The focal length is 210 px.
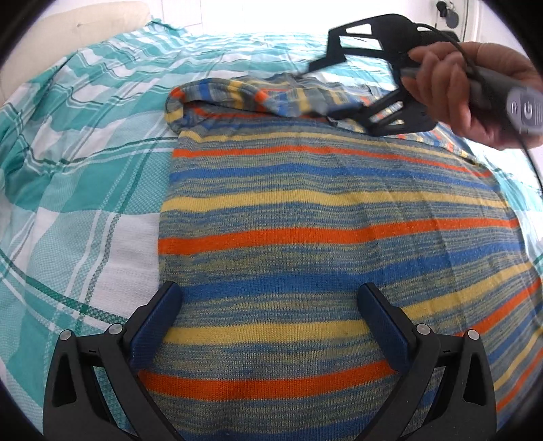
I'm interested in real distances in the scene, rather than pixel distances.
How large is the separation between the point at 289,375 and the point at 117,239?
0.414 feet

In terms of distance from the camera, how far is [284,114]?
195 mm

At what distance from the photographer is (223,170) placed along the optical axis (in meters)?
0.142

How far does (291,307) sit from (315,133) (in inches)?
5.92

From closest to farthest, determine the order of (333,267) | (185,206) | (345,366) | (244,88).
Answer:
1. (345,366)
2. (333,267)
3. (185,206)
4. (244,88)

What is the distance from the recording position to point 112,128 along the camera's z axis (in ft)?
0.666

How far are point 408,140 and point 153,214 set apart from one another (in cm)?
26.1

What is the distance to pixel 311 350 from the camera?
77 millimetres

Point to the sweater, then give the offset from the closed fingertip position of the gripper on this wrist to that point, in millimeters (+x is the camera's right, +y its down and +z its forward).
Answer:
(322, 210), offset (32, -43, -10)

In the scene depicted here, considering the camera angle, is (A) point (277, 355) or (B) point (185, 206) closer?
(A) point (277, 355)

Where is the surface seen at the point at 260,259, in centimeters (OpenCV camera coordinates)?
(-0.4, 1.7, 10.3)

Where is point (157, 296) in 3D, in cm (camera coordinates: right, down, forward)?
(-5.1, 3.3, 8.2)

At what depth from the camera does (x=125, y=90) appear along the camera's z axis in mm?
278

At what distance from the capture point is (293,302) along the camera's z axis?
9.1 centimetres

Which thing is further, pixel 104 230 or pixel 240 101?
pixel 240 101

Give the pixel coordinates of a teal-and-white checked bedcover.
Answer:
[68, 169]

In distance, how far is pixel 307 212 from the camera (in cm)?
11.9

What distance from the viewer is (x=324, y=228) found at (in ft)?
0.374

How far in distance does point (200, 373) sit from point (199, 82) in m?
0.247
